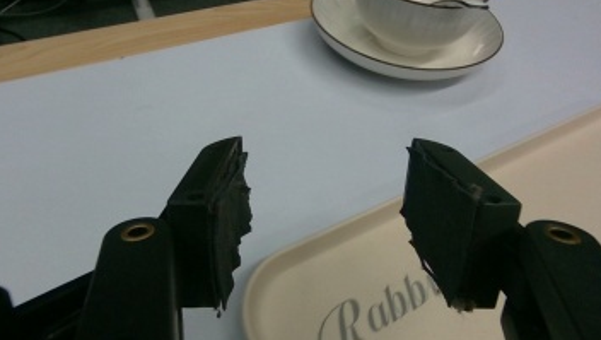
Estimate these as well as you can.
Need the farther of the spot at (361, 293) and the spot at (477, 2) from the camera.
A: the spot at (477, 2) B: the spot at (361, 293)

A

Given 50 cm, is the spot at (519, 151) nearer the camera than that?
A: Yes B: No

A

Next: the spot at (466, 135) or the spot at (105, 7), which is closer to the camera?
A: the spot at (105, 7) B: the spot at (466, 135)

B

